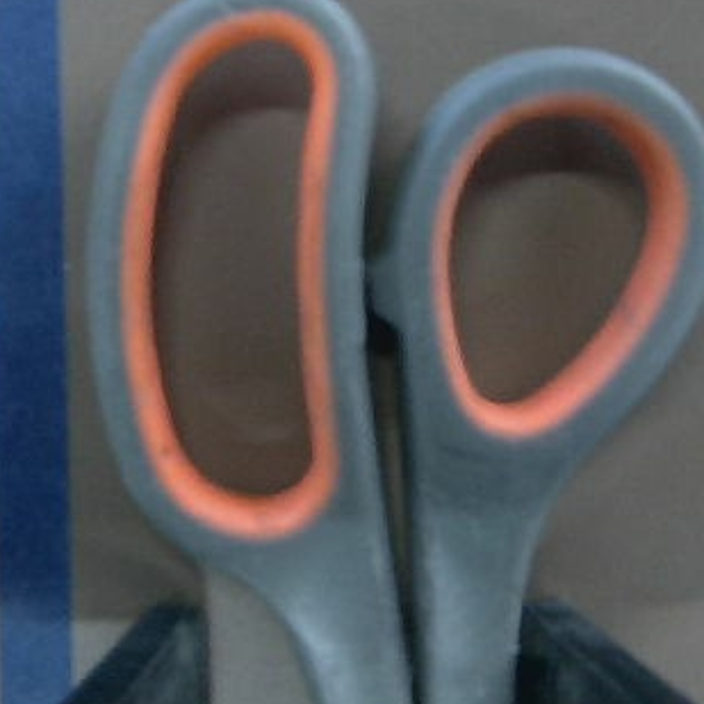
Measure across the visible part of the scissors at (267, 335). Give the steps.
Real size ≈ 6.9 cm
Endpoints: (87, 260), (576, 466)
Size in the image = sqrt((576 - 87)^2 + (466 - 260)^2) = 531 px
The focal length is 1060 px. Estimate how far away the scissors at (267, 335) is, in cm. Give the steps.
Depth = focal length * real size / size in the image = 1060 * 6.9 / 531 = 13.8 cm
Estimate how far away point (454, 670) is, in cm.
13.2
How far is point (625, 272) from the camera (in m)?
0.142
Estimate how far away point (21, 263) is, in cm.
14.1
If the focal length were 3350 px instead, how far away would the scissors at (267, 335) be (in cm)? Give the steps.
Depth = focal length * real size / size in the image = 3350 * 6.9 / 531 = 43.5 cm
